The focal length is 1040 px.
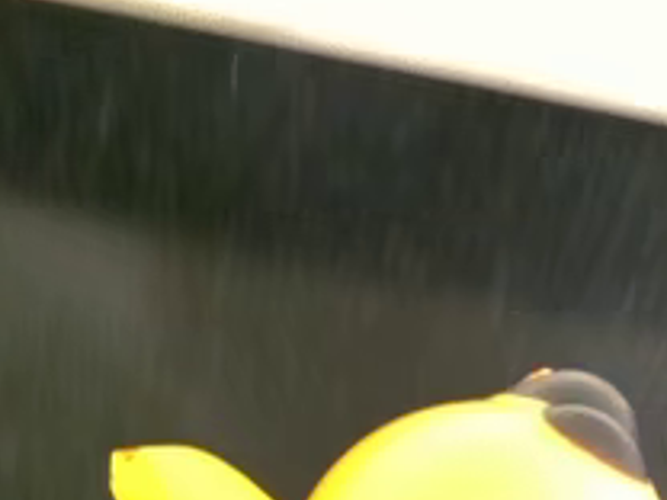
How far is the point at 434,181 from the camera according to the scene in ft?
1.044

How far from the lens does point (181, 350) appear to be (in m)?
0.306

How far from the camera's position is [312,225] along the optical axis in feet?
1.040

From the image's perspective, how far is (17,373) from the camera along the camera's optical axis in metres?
0.309

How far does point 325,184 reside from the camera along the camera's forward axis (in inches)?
12.69

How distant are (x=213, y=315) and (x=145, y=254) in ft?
0.097

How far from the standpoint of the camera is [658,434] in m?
0.278

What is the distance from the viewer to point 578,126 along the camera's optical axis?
1.048 ft

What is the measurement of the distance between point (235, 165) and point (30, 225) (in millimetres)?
66

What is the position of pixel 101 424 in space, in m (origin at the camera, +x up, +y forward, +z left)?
(-0.050, 0.299, 0.066)

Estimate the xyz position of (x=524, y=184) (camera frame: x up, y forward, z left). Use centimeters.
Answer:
(1.9, 31.4, -5.8)

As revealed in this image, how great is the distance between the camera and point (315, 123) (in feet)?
1.088

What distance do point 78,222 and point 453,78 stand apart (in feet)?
0.407

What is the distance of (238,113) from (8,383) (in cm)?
10.8

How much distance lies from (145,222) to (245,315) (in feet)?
0.146

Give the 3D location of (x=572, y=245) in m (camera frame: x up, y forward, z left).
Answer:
(0.001, 0.304, -0.071)

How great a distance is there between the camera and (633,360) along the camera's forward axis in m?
0.287
